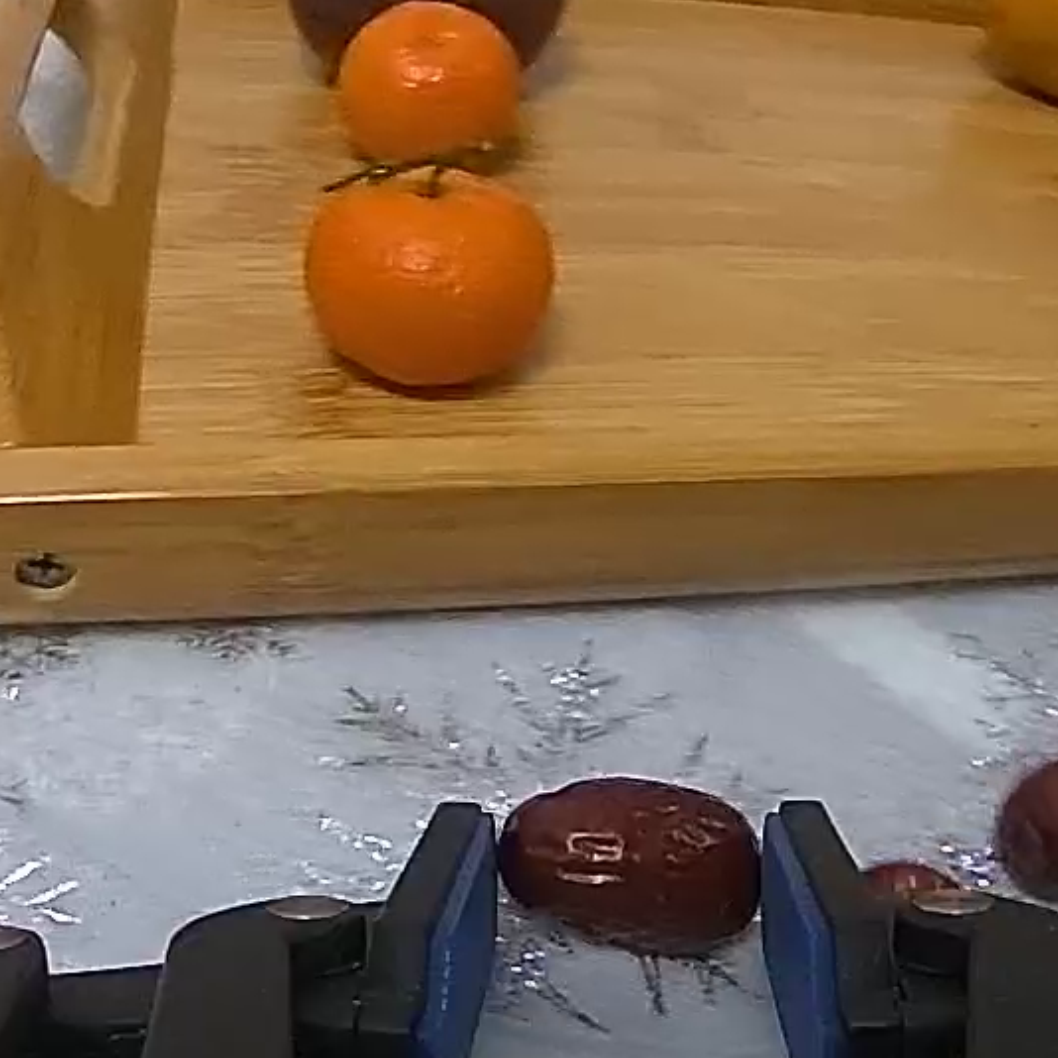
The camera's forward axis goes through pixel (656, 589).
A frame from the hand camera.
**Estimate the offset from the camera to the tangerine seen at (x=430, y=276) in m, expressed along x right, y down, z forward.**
(-0.031, -0.031, 0.217)

